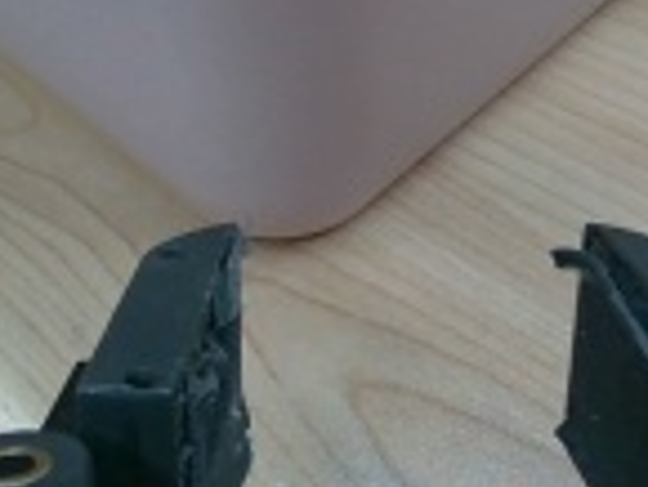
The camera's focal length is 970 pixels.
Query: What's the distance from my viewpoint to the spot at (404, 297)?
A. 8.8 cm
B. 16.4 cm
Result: B. 16.4 cm
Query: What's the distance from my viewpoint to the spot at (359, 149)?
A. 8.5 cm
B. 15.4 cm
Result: B. 15.4 cm
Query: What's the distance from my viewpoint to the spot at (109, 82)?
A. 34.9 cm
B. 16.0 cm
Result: B. 16.0 cm
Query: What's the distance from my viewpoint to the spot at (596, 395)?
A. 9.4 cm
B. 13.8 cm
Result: A. 9.4 cm
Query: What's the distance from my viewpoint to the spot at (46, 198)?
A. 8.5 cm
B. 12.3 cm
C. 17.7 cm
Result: C. 17.7 cm
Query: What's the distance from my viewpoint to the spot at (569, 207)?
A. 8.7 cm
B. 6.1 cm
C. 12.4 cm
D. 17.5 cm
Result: D. 17.5 cm
